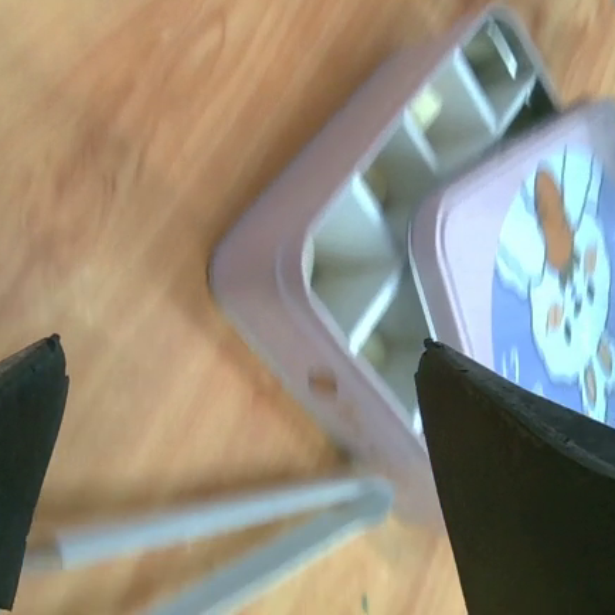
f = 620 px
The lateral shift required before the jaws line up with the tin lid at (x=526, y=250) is 11.5 centimetres right.
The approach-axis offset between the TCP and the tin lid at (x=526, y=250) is 8.6 centimetres.
